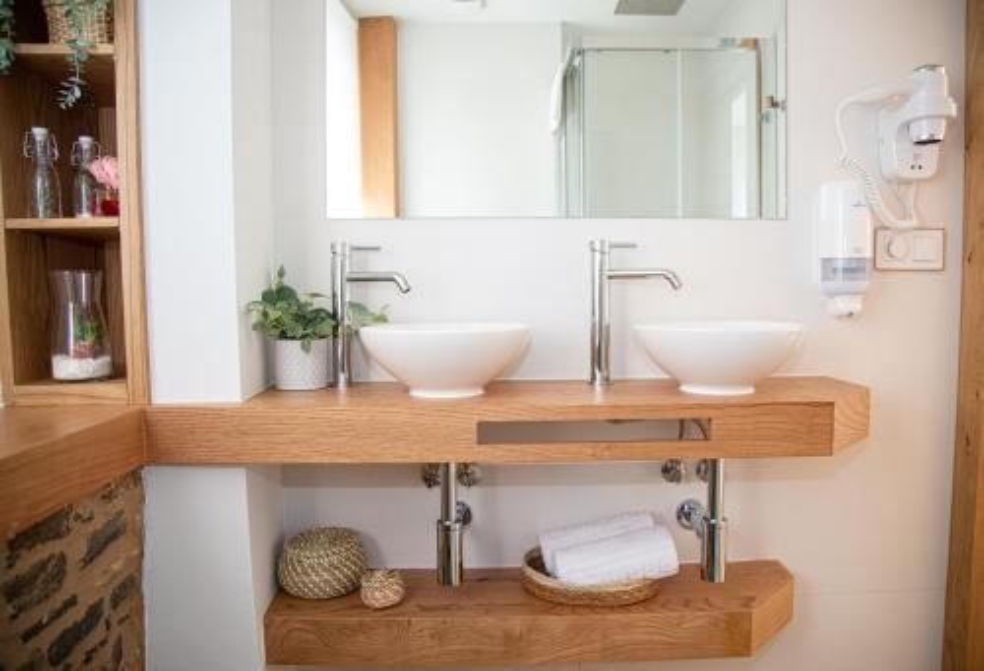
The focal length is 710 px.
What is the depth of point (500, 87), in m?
1.681
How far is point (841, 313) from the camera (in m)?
1.669
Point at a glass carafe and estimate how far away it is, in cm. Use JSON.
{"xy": [79, 327], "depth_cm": 144.3}
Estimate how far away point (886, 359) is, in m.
1.710
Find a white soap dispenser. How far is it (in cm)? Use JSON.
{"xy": [843, 246], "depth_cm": 159.7}
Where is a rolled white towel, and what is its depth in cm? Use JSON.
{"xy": [620, 557], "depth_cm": 151.7}
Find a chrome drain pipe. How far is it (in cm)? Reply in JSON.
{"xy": [709, 520], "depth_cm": 154.2}
